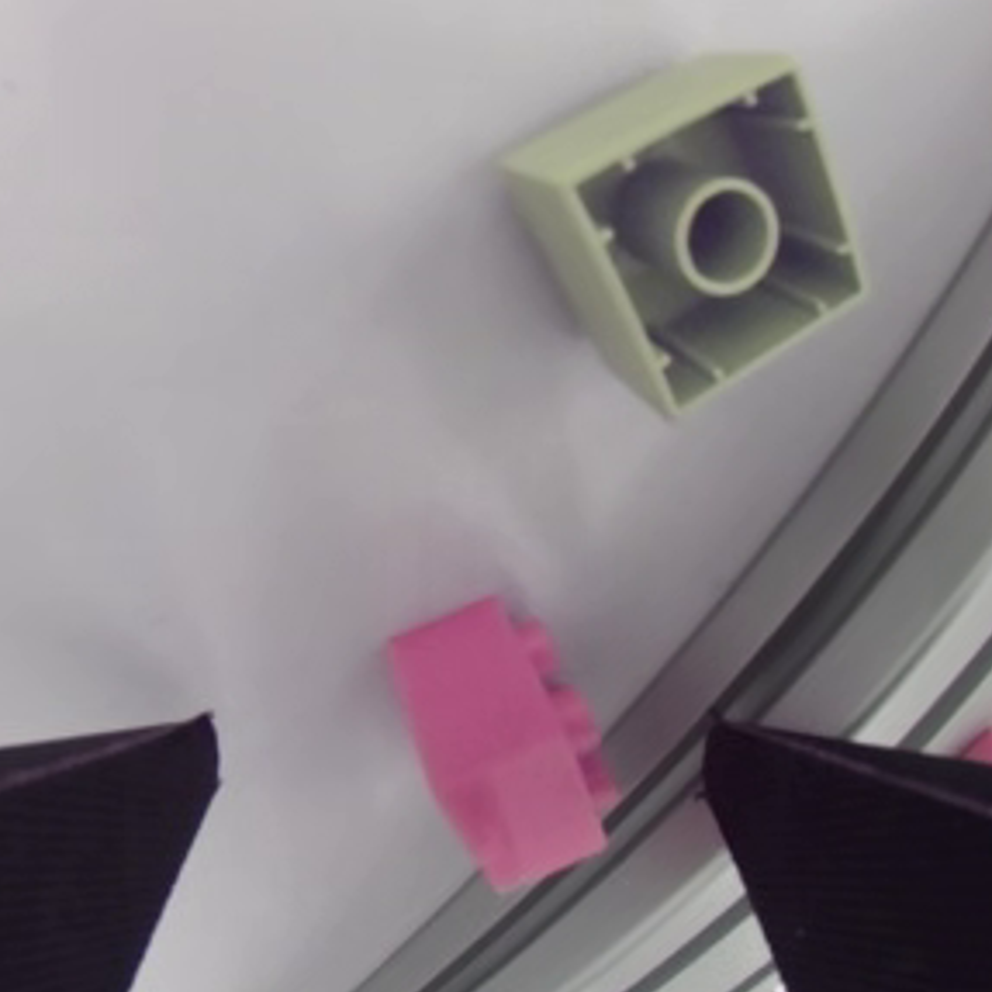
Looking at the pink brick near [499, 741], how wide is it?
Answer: Approx. 0.9 in.
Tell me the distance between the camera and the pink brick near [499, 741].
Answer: Approx. 3.9 in.
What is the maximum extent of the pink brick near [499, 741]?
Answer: Approx. 1.7 in.
